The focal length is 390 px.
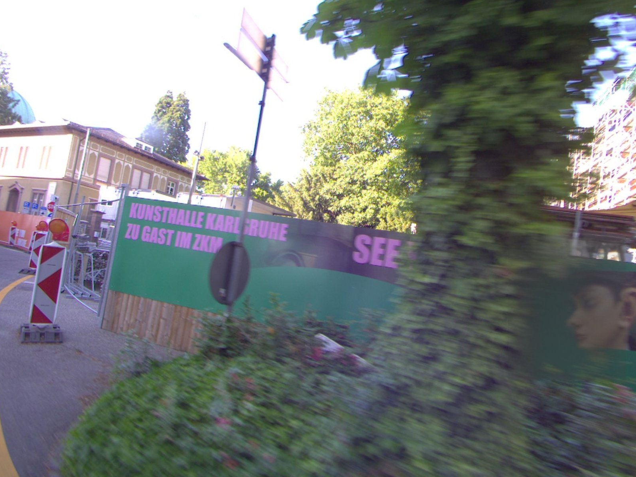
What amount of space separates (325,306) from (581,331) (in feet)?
9.63

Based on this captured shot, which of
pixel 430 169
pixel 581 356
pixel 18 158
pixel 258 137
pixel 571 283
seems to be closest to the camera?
pixel 571 283

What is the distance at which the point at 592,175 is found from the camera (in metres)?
1.93

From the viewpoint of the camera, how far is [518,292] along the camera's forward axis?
1.88m

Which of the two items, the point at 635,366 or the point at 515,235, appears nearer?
the point at 515,235

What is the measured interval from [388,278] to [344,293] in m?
0.60

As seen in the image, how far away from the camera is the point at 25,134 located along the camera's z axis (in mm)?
40334

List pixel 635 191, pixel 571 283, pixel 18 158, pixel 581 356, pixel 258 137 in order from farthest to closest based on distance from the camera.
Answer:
pixel 18 158
pixel 635 191
pixel 581 356
pixel 258 137
pixel 571 283

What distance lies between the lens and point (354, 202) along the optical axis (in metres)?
34.2

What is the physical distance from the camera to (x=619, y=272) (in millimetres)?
4228

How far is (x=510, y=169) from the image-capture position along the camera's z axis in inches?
79.4

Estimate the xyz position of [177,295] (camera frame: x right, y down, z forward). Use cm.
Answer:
(-205, 81, 577)

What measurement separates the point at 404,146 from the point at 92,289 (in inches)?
407

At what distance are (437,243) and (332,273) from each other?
10.2ft

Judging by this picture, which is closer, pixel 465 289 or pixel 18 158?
pixel 465 289

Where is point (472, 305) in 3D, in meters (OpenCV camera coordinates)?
(0.75, 0.31, 1.87)

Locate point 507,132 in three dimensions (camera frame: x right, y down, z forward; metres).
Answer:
(0.94, -0.50, 1.94)

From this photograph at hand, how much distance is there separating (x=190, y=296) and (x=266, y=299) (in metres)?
1.17

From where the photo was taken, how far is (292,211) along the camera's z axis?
36714 millimetres

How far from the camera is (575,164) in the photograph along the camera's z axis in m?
1.91

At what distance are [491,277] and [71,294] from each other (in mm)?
9125

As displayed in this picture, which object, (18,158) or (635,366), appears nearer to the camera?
(635,366)

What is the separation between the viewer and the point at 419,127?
81.0 inches
